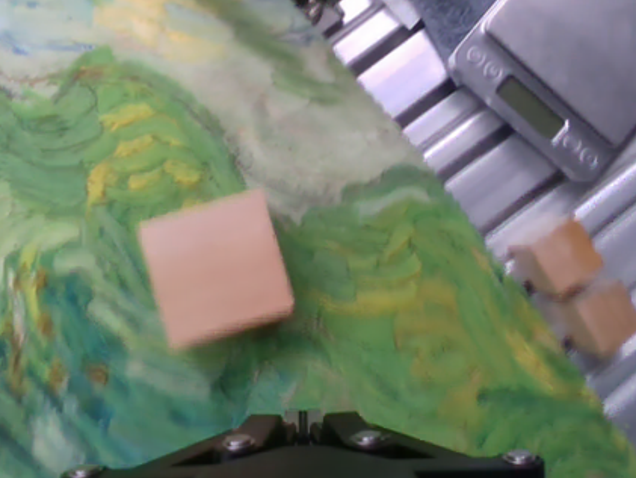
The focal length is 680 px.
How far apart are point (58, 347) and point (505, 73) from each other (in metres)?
0.28

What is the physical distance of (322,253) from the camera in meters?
0.38

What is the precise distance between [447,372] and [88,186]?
0.22 m

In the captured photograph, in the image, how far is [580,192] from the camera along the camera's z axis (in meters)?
0.40

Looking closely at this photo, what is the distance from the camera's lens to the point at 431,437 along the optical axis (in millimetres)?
381

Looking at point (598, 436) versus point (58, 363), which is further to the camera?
point (598, 436)

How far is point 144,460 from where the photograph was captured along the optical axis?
1.205 ft

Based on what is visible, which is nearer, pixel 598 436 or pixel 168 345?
pixel 168 345

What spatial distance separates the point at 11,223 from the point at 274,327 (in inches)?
5.91

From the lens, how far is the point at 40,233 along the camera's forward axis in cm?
36.4

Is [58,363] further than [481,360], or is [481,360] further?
[481,360]

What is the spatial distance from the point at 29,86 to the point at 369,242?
0.659ft

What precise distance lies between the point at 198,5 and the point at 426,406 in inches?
10.00

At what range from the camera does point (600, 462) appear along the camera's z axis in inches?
15.52

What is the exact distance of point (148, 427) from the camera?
36.8cm

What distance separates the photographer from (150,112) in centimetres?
37.0

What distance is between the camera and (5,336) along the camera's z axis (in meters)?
0.36

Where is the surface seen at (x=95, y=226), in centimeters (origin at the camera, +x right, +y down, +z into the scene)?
(-11.9, -0.7, 36.6)

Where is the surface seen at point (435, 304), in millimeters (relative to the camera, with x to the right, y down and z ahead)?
(66, 37, 385)

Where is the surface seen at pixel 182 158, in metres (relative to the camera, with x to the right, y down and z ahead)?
(-0.074, -0.044, 0.371)

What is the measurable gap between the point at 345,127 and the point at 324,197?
40 mm
